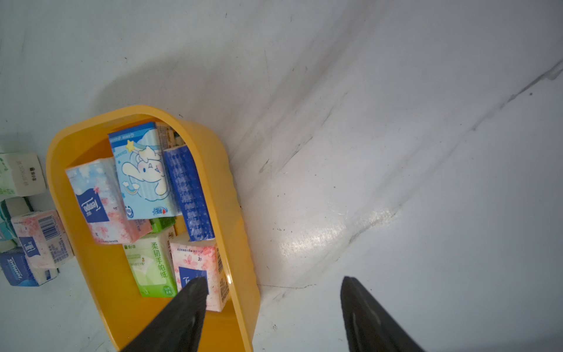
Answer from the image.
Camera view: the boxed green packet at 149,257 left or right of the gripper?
left

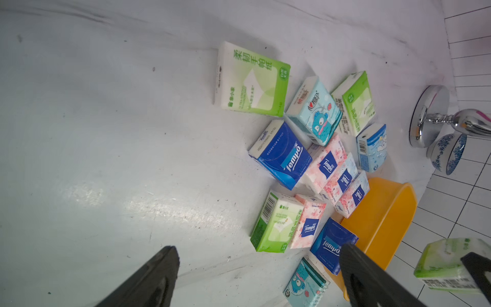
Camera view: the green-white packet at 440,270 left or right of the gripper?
right

